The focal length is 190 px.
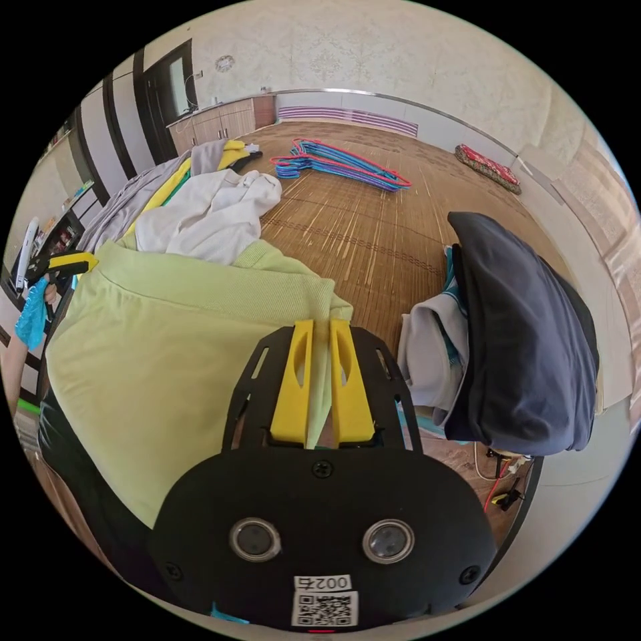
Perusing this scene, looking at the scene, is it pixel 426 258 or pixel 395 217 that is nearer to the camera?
pixel 426 258

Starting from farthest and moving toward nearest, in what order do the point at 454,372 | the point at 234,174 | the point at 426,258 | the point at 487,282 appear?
the point at 234,174
the point at 426,258
the point at 454,372
the point at 487,282

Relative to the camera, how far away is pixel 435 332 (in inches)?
8.48

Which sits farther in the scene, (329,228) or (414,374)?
(329,228)

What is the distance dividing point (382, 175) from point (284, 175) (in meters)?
0.298

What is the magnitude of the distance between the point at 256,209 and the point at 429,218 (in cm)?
44.2

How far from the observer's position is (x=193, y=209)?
320mm

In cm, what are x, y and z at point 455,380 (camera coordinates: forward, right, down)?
(19.2, 16.7, 7.1)

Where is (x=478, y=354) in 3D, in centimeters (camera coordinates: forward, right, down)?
(15.7, 16.9, 3.4)

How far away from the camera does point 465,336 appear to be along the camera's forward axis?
211 mm

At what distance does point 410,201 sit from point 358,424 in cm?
61.2

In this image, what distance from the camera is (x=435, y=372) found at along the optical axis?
0.623ft

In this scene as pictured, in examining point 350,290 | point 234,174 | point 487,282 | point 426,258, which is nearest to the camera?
point 487,282

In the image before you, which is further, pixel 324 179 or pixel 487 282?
pixel 324 179

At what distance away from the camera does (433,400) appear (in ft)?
0.630

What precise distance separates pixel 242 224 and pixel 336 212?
21.2 cm

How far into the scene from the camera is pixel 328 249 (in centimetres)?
31.9

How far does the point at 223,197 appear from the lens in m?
0.340

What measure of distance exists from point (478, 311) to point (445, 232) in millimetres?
337

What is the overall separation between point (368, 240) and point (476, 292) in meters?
0.224

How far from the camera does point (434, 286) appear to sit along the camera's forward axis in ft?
0.992

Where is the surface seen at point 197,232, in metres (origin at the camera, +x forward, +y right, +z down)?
(0.274, -0.229, -0.168)

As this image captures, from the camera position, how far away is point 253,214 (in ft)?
0.982
